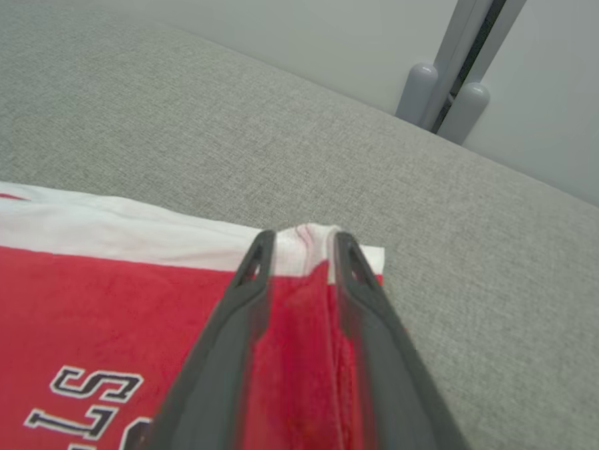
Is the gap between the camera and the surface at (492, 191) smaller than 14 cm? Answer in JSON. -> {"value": false}
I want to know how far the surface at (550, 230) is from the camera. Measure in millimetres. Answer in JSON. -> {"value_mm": 170}
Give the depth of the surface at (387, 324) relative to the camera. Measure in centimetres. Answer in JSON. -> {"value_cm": 6.9}
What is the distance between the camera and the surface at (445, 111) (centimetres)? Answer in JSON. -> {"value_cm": 45.5}
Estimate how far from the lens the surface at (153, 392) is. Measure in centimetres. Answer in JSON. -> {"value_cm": 10.3}
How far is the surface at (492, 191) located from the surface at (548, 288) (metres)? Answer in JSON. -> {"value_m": 0.062}
